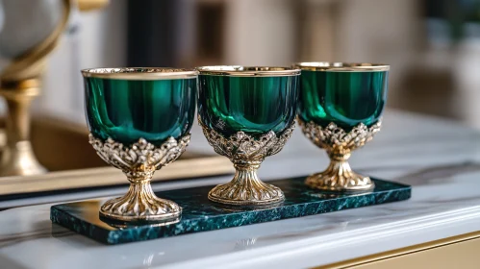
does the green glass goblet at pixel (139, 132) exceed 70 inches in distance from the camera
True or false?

false

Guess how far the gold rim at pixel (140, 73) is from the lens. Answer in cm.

74.9 centimetres

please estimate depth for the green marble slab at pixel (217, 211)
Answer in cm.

80.3 centimetres

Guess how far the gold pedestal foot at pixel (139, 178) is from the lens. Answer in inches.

31.0 inches

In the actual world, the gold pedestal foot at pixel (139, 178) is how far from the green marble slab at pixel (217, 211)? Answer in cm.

6.4 centimetres

